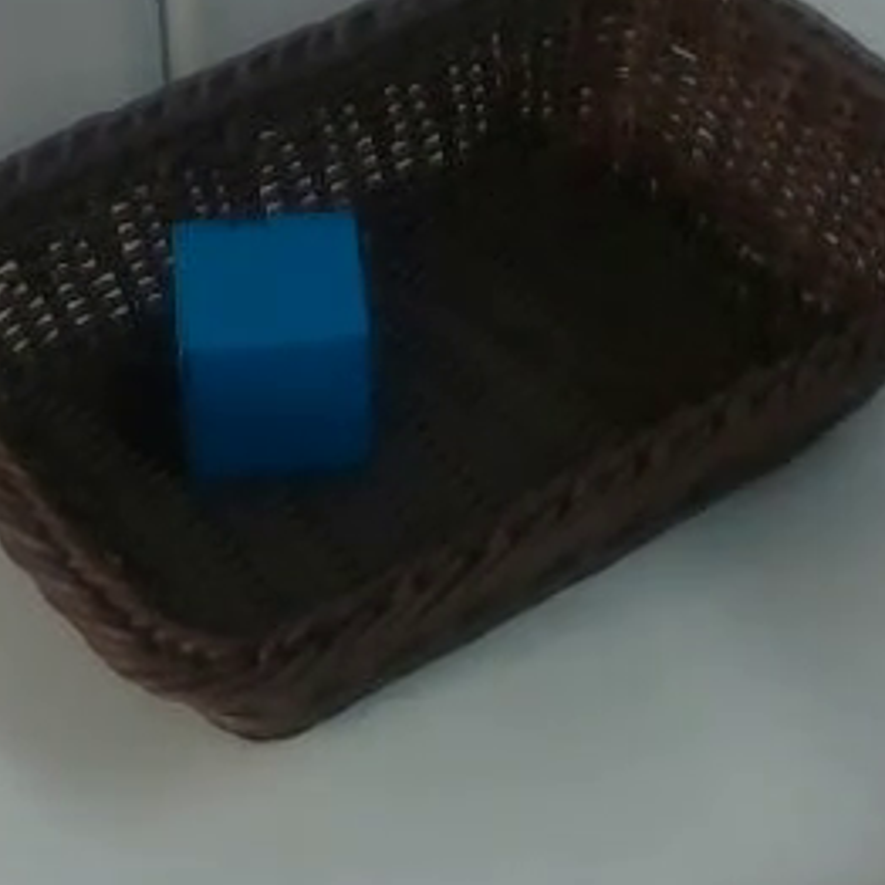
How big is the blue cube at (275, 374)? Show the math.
Actual size ≈ 6.7 cm
Endpoints: (263, 221), (284, 473)
Apparent size = √((284 - 263)² + (473 - 221)²) = 253 px
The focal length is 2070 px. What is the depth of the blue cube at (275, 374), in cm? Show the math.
Depth = focal length × actual size / apparent size = 2070 × 6.7 / 253 = 54.8 cm
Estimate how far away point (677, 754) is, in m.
0.539
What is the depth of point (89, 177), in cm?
57.6
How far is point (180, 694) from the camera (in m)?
0.473
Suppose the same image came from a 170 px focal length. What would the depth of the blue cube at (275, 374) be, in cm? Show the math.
Depth = focal length × actual size / apparent size = 170 × 6.7 / 253 = 4.5 cm
